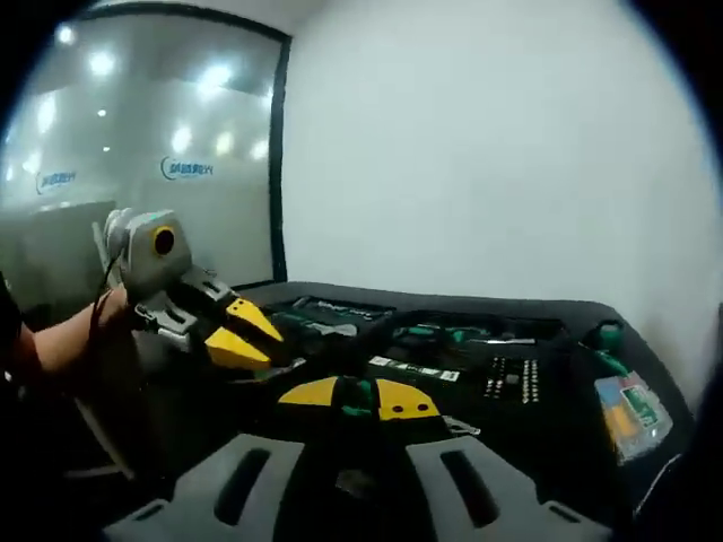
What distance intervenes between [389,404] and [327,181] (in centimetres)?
89.5

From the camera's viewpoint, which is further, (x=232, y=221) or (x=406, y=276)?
(x=232, y=221)

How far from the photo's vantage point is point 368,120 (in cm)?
71.6

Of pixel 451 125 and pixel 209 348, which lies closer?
pixel 209 348

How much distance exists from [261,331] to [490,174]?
2.031 feet

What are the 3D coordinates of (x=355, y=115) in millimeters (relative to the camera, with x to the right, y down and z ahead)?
(-15, -570, 745)

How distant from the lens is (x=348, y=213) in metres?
0.831

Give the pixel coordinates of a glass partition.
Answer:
(137, 148)

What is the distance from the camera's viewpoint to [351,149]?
30.74 inches

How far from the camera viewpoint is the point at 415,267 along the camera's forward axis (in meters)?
0.708

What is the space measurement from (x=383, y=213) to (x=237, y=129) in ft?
2.683

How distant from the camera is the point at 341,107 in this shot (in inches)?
30.51

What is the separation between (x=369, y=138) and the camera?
2.385ft

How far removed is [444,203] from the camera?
2.021ft

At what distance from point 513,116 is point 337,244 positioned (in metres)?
0.734

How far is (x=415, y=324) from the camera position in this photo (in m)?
0.360

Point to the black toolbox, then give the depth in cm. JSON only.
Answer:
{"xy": [543, 339], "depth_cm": 23.0}

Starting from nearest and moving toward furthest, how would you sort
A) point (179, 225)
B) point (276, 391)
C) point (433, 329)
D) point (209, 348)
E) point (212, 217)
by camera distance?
point (209, 348) → point (179, 225) → point (276, 391) → point (433, 329) → point (212, 217)

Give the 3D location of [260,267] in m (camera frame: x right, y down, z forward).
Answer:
(-0.466, -0.018, 1.058)

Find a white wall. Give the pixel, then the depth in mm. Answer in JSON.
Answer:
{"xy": [476, 148], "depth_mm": 524}

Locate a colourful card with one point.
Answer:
(628, 412)
